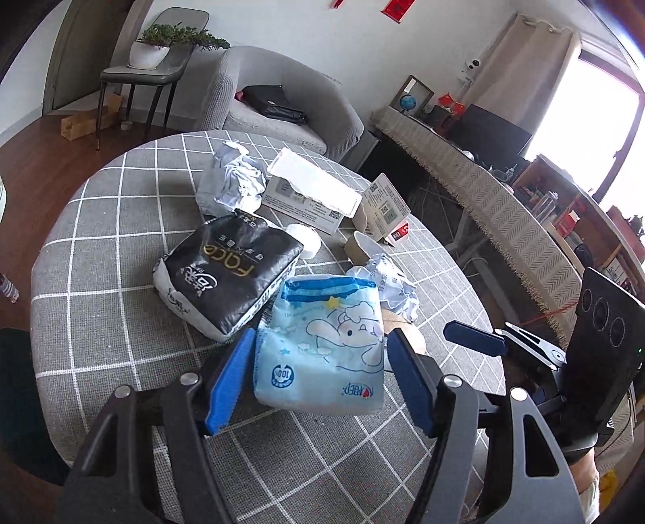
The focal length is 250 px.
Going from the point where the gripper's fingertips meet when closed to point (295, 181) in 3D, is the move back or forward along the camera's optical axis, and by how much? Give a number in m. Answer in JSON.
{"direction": "forward", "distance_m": 0.041}

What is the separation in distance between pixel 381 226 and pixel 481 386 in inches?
8.14

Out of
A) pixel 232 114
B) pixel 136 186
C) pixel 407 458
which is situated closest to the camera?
pixel 407 458

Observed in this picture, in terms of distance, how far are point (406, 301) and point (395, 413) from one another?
0.075 m

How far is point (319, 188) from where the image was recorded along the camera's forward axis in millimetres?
178

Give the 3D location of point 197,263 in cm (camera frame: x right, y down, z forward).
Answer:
(-5.8, -0.2, 10.7)

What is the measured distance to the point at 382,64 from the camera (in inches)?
45.96

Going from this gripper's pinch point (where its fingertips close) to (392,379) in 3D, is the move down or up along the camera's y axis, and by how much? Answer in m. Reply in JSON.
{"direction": "down", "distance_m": 0.041}

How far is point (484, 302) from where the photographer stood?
954mm

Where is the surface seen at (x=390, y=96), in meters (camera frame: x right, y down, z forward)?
(0.479, -1.167, 1.355)

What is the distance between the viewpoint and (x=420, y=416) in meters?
0.068

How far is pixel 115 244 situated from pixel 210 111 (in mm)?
878

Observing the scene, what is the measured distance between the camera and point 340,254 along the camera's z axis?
0.718 ft

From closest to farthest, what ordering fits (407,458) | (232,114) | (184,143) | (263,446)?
1. (263,446)
2. (407,458)
3. (184,143)
4. (232,114)

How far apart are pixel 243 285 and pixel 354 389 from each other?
0.220ft

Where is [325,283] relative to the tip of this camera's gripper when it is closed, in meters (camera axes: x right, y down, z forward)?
(0.003, -0.026, 0.005)

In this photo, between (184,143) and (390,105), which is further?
(390,105)

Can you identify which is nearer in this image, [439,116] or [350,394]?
[350,394]

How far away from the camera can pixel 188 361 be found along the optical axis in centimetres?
9.8

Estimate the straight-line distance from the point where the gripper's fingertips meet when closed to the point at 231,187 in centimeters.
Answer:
10.4

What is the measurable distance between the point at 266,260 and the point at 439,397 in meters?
0.100

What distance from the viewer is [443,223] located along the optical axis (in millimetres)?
1401

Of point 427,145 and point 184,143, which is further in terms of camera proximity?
point 427,145

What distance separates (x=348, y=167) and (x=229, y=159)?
1.552 meters

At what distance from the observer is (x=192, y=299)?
0.315ft

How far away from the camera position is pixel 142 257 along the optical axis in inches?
4.63

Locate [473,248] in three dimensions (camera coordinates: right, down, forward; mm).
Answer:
(752, -93, 1047)
